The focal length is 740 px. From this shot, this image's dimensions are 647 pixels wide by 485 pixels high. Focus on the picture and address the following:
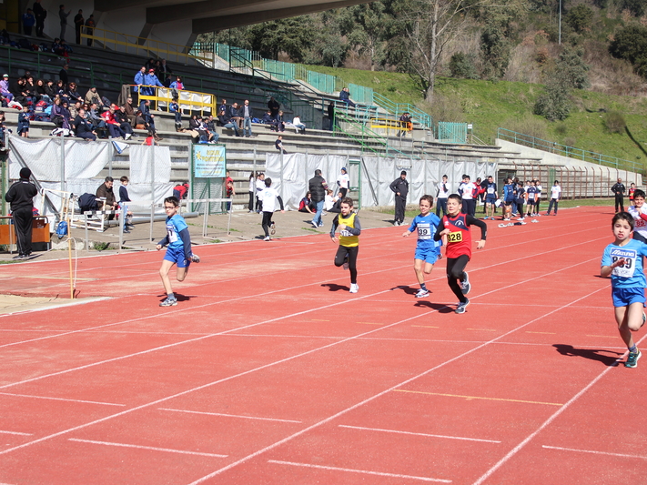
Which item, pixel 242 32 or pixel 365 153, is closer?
pixel 365 153

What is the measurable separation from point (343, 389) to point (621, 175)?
61.1m

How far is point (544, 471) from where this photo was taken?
205 inches

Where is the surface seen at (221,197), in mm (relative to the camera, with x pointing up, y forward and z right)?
(1803, 29339, -4037)

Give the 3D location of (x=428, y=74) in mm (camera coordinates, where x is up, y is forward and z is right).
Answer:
(16524, 72243, 10275)

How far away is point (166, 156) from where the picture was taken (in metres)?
26.4

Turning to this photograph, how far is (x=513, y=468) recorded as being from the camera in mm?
5282

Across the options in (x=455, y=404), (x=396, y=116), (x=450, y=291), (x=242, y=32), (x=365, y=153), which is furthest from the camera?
(x=242, y=32)

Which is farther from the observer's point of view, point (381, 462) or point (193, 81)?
point (193, 81)

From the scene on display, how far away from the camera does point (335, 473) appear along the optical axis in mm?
5245

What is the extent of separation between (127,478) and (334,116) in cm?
3826

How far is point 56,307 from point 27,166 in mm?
10041

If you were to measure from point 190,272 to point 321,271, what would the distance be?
295 centimetres

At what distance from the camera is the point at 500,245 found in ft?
75.1

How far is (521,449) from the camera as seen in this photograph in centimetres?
565

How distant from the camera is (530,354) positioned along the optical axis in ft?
28.6

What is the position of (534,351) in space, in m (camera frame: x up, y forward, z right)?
(-1.32, 8.86, 2.55)

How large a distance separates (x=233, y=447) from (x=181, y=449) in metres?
0.40

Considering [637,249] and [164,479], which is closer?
[164,479]

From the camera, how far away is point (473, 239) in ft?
75.1

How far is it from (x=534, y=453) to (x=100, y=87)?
31.3 metres

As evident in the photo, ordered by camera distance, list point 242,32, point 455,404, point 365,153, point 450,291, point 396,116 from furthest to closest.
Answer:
point 242,32, point 396,116, point 365,153, point 450,291, point 455,404

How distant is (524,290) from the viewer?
13801 mm
